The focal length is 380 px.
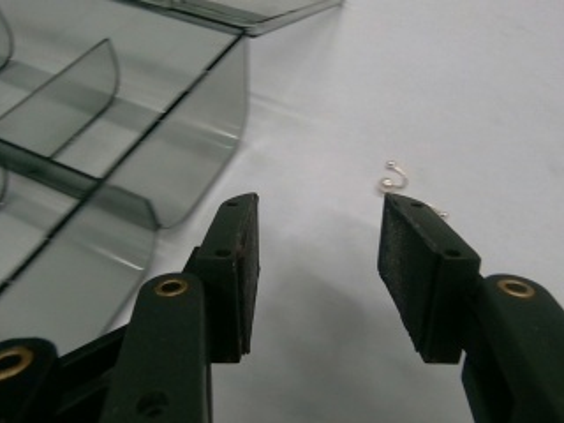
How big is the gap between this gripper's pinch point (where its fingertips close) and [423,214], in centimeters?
3.5

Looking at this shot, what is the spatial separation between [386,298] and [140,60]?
0.151 meters

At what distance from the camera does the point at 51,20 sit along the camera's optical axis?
193mm

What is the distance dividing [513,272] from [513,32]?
0.161 m

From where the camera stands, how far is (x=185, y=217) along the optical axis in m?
0.133

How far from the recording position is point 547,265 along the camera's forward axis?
0.129 meters

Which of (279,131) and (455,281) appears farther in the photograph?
(279,131)

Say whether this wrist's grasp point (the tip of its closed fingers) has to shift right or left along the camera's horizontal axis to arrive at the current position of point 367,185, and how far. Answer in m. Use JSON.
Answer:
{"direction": "right", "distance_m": 0.022}

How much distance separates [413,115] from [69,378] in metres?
0.160

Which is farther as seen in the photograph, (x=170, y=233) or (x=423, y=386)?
(x=170, y=233)

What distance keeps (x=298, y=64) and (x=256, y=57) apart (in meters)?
0.021

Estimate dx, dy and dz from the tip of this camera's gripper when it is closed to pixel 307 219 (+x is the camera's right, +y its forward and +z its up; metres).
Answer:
(-0.002, 0.023, 0.004)

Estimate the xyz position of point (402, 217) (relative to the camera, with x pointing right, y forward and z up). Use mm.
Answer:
(27, 85, -1)

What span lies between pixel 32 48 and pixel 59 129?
6.3cm

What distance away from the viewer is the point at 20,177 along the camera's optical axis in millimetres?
138

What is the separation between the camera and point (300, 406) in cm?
10.1

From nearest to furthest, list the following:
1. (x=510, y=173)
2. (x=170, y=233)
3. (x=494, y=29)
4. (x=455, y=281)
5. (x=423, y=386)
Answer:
(x=455, y=281)
(x=423, y=386)
(x=170, y=233)
(x=510, y=173)
(x=494, y=29)

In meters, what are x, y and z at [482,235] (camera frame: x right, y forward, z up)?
(0.071, 0.135, -0.008)

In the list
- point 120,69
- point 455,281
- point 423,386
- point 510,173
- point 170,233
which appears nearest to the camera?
point 455,281

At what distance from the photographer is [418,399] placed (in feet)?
0.339

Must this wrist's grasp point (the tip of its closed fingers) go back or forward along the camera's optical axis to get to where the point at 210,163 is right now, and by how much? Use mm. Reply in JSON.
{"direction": "forward", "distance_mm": 25}

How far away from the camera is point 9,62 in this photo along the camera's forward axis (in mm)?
175

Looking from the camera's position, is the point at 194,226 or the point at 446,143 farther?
the point at 446,143

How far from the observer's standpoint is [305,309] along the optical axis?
11.7 centimetres

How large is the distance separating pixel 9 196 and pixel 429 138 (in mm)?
162

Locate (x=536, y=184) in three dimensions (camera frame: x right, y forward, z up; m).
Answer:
(0.102, 0.150, 0.011)

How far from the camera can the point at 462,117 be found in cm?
17.1
